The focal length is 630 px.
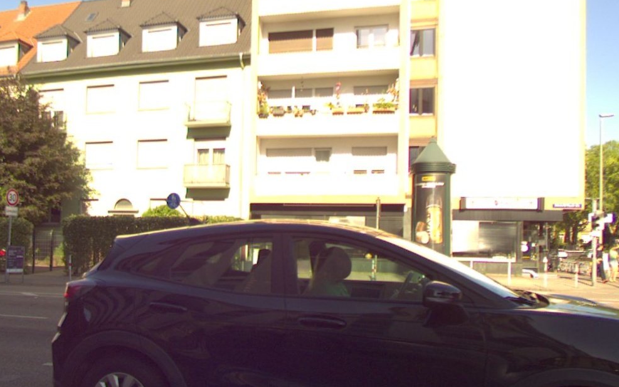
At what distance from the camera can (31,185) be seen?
2795cm

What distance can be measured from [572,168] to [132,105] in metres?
21.1

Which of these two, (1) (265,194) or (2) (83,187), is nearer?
(1) (265,194)

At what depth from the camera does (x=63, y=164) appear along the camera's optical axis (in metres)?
30.4

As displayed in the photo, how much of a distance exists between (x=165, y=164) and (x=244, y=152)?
168 inches

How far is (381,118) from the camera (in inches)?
1147

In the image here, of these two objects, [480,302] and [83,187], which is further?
[83,187]

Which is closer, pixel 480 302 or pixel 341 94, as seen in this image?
pixel 480 302

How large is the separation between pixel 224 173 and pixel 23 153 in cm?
975

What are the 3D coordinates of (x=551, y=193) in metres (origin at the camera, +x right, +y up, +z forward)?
(10.75, -0.05, 31.21)

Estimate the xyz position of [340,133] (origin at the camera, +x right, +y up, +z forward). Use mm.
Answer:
(1289, 2611, 29238)

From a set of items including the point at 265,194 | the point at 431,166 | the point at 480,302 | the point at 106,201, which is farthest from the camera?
the point at 106,201

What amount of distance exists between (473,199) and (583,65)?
7.48 meters

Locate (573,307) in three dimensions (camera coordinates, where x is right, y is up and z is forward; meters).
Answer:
(1.44, -0.63, 3.84)

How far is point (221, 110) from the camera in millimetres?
30892

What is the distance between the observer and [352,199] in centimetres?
2894

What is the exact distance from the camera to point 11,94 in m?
29.1

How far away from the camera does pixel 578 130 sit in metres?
31.3

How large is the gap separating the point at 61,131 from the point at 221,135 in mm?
9208

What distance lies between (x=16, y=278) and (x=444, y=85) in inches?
850

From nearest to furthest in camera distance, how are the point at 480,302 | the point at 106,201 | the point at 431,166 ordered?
the point at 480,302 < the point at 431,166 < the point at 106,201

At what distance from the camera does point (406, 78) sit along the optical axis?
2918 cm

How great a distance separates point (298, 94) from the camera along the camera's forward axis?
3092 cm
